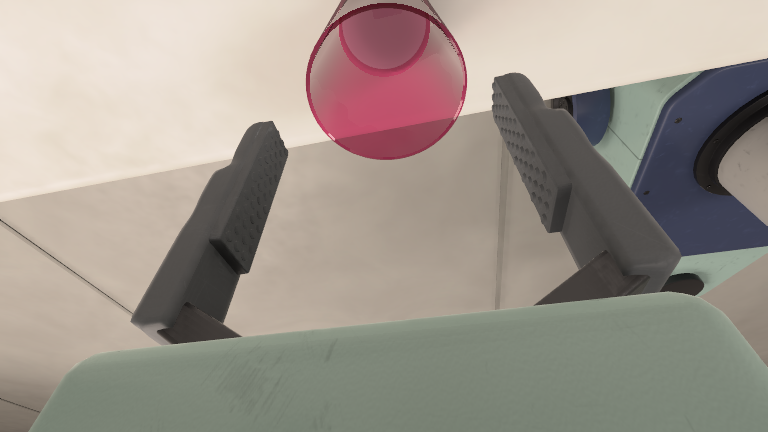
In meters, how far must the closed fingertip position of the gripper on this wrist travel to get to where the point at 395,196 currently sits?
0.732

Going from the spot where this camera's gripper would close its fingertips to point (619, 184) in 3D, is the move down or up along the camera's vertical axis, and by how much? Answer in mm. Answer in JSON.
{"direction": "down", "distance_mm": 30}

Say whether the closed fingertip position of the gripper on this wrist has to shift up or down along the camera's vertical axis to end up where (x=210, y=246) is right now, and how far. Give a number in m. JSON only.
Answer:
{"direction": "down", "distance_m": 0.045}

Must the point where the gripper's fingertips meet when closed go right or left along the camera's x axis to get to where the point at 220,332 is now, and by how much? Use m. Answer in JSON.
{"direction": "left", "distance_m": 0.032}

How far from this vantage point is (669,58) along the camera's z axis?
0.221m

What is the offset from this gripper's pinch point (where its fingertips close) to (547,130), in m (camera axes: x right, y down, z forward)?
(0.043, 0.015, -0.040)

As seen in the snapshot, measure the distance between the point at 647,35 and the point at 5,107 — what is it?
1.406 feet

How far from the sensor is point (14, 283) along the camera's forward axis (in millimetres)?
1105

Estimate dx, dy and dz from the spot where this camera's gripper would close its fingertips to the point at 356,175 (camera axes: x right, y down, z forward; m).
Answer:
(-0.065, -0.059, 0.683)

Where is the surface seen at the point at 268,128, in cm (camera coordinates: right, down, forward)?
(-4.2, -3.2, 12.5)

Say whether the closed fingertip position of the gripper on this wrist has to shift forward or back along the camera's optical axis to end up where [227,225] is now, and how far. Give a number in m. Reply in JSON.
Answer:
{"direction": "back", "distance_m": 0.039}

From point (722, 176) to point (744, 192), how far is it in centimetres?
4.0

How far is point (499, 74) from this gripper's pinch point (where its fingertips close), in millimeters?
137

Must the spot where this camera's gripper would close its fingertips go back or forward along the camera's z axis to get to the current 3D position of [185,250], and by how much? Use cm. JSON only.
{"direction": "back", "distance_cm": 4.5}

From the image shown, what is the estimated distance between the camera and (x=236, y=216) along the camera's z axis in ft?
0.314

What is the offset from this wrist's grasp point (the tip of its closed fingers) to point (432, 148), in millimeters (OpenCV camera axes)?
(108, -113, 633)

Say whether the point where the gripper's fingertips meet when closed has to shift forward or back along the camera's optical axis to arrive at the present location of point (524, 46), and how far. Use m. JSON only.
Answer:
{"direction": "forward", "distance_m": 0.085}

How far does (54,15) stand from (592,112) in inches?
25.23

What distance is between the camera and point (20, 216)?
895 millimetres

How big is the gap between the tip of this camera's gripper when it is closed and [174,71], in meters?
0.175
